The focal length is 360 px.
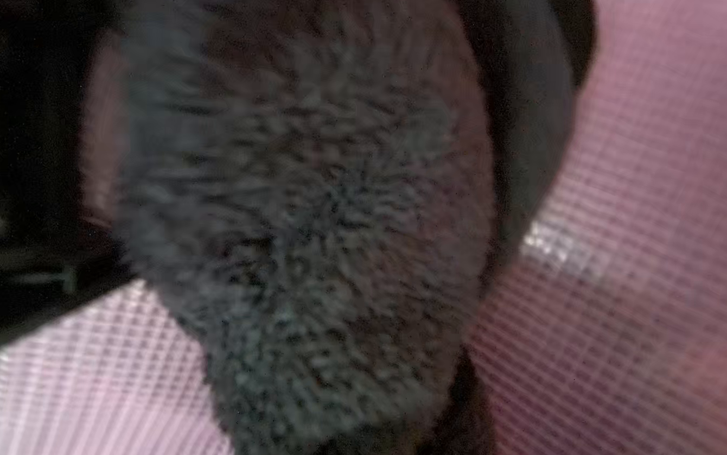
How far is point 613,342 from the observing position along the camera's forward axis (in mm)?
92

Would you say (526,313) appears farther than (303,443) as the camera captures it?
Yes

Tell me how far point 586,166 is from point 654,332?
3.6 centimetres

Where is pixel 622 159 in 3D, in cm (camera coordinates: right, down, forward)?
(5.5, -1.4, 8.6)

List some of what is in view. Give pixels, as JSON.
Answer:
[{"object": "dark fleecy cloth", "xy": [306, 212]}]

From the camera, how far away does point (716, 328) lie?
88mm

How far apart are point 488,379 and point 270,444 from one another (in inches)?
2.33

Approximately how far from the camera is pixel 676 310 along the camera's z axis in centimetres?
8.9

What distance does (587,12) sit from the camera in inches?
3.17

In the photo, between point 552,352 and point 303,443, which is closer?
point 303,443

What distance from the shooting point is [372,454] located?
0.206ft

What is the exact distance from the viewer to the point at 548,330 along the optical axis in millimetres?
95

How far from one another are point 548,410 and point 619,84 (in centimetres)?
7.0

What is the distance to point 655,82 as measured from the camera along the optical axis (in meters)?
0.083

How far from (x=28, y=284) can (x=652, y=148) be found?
12.3 cm

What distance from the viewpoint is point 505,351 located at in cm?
9.7

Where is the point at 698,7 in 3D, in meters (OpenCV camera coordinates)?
(0.067, -0.042, 0.081)
